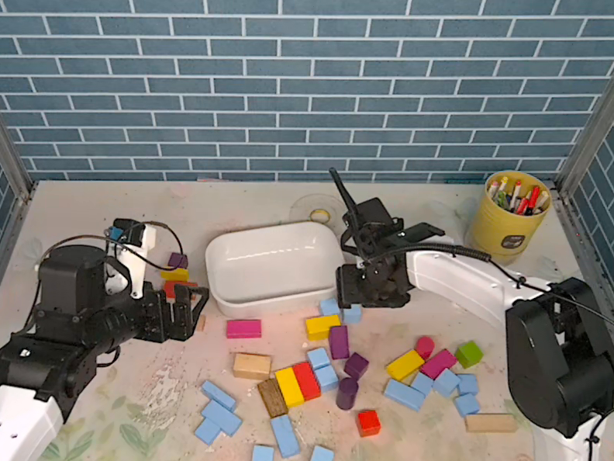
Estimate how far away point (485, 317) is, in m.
0.61
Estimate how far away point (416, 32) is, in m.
1.00
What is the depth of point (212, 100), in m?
1.11
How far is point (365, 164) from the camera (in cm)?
124.1
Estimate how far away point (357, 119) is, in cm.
113.4
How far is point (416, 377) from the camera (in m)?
0.94
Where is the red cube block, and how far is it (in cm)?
(370, 423), 88.3 cm
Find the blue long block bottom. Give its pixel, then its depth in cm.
(288, 442), 87.5 cm
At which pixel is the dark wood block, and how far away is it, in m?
(272, 396), 0.917 m
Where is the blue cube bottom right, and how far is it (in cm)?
(323, 460), 83.9 cm
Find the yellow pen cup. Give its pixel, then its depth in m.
(515, 203), 1.068 m
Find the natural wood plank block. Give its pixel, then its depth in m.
(478, 424), 0.897 m
